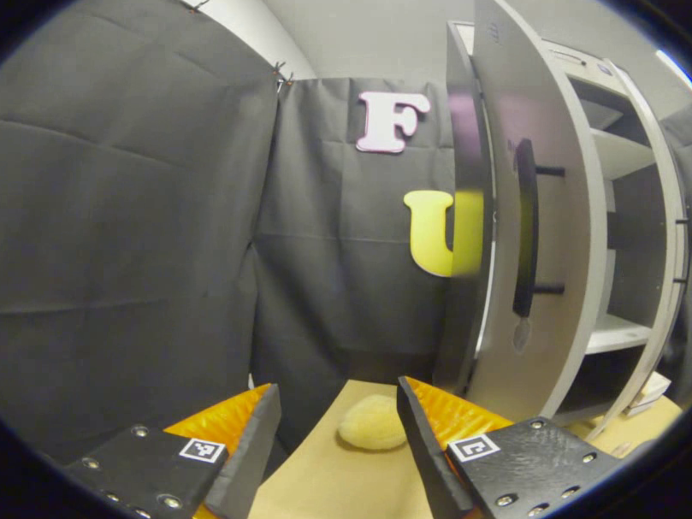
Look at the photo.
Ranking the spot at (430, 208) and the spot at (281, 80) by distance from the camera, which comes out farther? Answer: the spot at (281, 80)
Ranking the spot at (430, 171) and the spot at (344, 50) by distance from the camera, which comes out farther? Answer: the spot at (344, 50)
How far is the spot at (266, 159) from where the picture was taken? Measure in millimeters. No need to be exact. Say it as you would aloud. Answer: one thousand twenty-one millimetres
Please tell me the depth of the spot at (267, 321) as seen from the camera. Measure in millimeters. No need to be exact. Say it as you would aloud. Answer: nine hundred ninety-four millimetres
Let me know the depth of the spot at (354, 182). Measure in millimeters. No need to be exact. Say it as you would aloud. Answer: nine hundred seventy-four millimetres
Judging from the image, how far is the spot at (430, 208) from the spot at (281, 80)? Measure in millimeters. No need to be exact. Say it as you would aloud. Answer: one thousand thirteen millimetres
